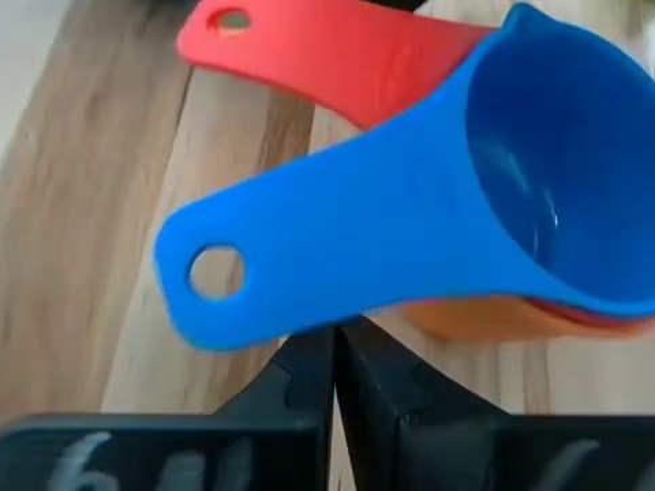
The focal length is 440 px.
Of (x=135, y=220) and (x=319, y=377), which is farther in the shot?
(x=135, y=220)

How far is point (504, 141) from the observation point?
0.142 m

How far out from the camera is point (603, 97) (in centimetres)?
12.8

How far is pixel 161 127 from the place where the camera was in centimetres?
13.8

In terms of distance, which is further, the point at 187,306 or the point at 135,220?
the point at 135,220

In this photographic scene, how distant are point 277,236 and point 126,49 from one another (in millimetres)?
104

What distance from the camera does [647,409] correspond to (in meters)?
0.172

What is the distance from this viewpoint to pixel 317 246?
0.276 feet

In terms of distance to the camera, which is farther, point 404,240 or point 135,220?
point 135,220

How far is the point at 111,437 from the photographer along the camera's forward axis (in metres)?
0.033

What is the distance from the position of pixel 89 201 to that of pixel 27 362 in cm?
4.7

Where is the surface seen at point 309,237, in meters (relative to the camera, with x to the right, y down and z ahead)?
(-0.004, -0.001, 0.084)

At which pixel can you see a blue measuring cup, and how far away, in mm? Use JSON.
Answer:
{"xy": [566, 192], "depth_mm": 140}

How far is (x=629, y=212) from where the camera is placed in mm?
127

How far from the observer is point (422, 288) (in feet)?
0.282

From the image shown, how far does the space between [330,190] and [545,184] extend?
0.088 m

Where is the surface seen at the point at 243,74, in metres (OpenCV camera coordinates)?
(-0.019, -0.040, 0.101)

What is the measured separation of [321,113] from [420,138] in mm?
77
